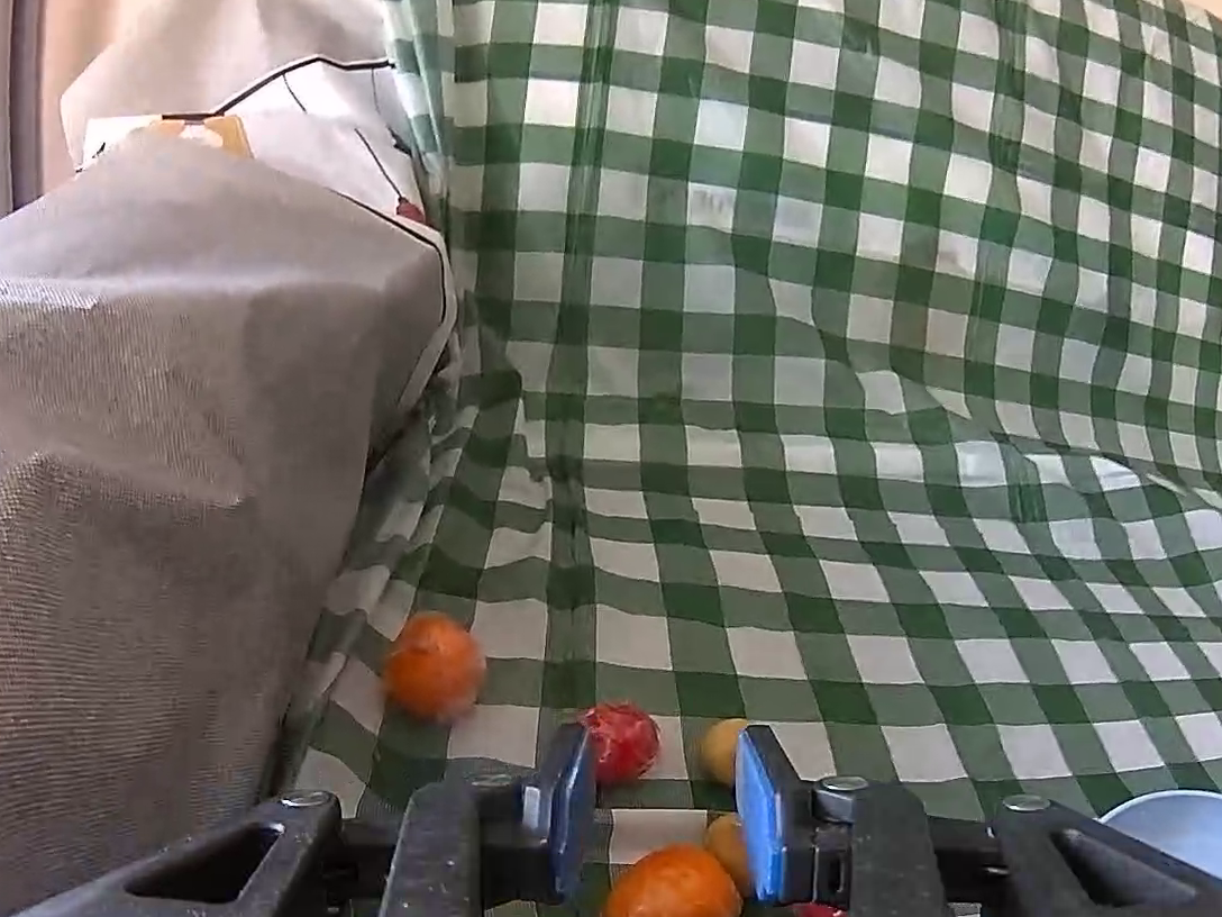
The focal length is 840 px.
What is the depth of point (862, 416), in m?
0.53
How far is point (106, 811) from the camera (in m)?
0.14
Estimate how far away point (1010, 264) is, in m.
0.55
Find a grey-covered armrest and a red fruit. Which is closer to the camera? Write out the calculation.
Grey-covered armrest: at (53, 490), depth ~ 13.7 cm
Red fruit: at (620, 740), depth ~ 27.8 cm
Depths: 13.7 < 27.8
Closer: grey-covered armrest
